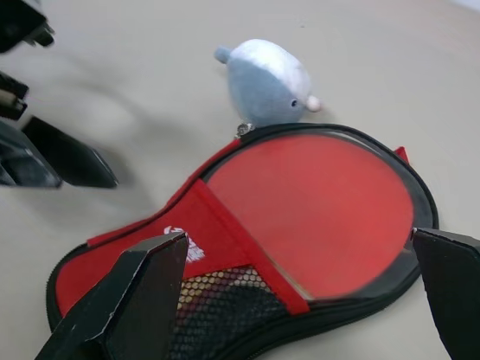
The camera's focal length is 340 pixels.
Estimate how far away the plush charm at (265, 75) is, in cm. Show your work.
Physical size ≈ 6.1 cm
Edge pixels: (250, 39), (285, 122)
Apparent size = √((285 − 250)² + (122 − 39)²) = 90 px
Distance from the camera = focal length × physical size ÷ apparent size = 340 × 6.1 ÷ 90 = 23.0 cm
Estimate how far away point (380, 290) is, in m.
0.195
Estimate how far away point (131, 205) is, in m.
0.231
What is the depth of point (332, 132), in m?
0.265
